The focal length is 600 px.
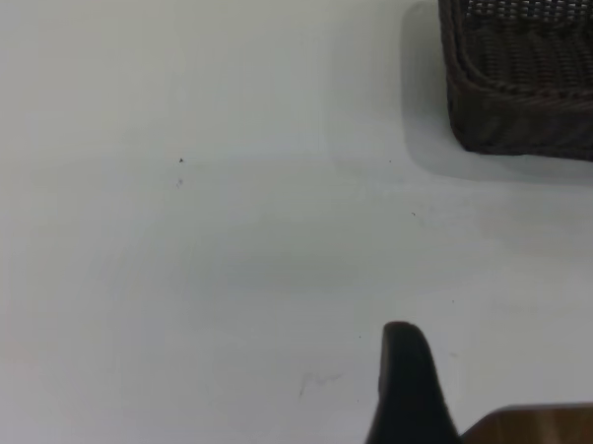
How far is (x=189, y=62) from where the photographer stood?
55.0 centimetres

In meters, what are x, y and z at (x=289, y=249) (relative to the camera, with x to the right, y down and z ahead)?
(-0.006, 0.021, 0.466)

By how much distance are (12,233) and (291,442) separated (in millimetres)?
264

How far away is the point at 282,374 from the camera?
1.384ft

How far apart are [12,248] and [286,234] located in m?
0.208

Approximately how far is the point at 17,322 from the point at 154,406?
0.119m

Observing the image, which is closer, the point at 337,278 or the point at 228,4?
the point at 337,278

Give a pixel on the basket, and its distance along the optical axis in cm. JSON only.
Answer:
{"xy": [527, 112], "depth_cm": 42.1}

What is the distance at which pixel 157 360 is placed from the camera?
0.425 metres

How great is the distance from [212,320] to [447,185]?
21.9 centimetres

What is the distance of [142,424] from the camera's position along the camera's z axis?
0.405m

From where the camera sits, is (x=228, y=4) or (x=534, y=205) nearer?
(x=534, y=205)

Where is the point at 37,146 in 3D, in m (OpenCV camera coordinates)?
(-0.214, -0.063, 0.505)

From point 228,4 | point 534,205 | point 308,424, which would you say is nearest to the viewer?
point 308,424

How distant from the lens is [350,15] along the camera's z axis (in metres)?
0.580

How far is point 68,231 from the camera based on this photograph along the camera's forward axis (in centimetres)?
47.0

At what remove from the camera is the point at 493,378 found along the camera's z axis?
1.388ft

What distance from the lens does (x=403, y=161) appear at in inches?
19.89
